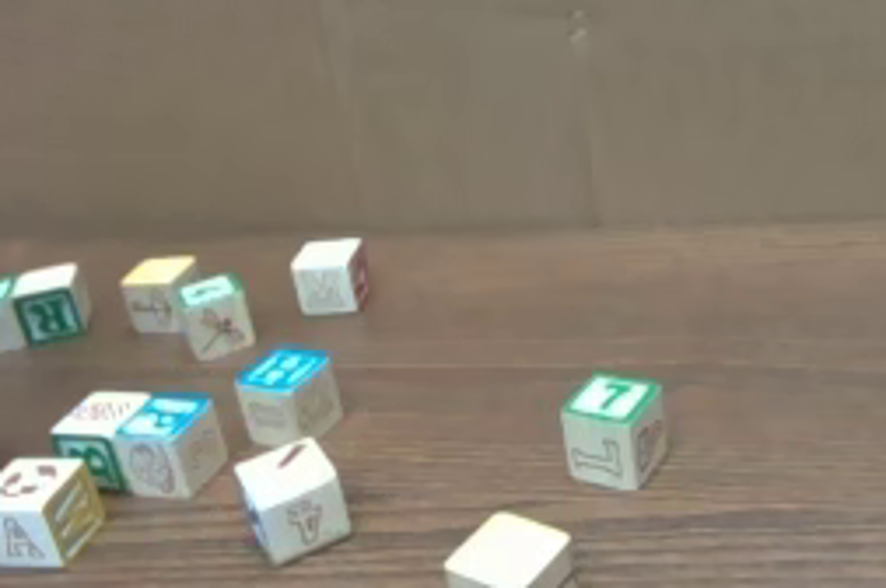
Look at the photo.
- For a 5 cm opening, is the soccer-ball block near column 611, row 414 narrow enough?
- Yes.
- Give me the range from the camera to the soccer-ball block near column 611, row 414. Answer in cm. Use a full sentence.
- Looking through the camera, the soccer-ball block near column 611, row 414 is about 42 cm away.
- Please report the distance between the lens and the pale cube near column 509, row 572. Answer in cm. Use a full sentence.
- Measured from the camera, the pale cube near column 509, row 572 is 34 cm away.
